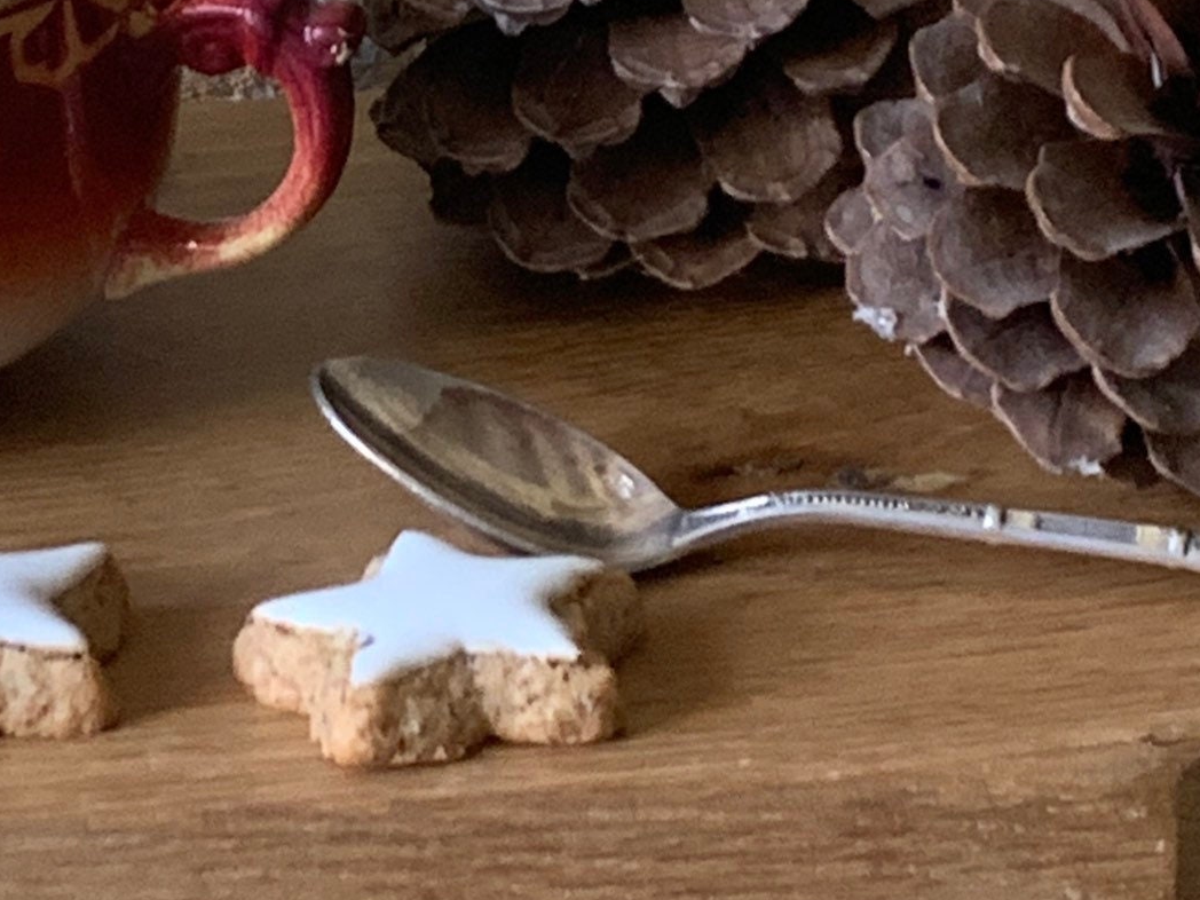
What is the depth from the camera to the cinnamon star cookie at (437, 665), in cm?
39.8
